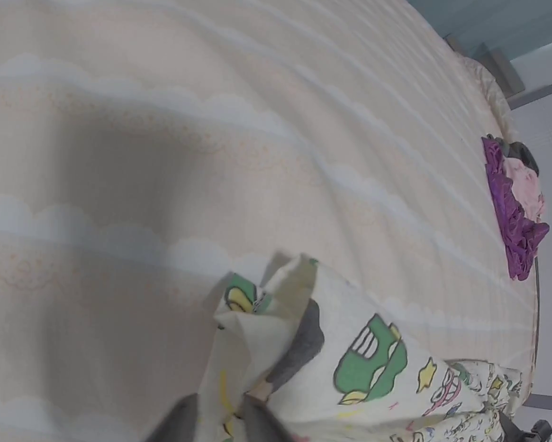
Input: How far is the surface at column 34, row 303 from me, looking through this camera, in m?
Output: About 0.059 m
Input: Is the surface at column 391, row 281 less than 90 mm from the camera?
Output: No
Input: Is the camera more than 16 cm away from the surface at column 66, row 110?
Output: No
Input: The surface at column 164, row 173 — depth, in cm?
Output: About 10.2 cm
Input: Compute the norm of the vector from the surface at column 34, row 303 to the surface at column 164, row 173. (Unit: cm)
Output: About 7.7 cm
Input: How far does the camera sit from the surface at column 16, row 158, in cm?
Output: About 6.9 cm
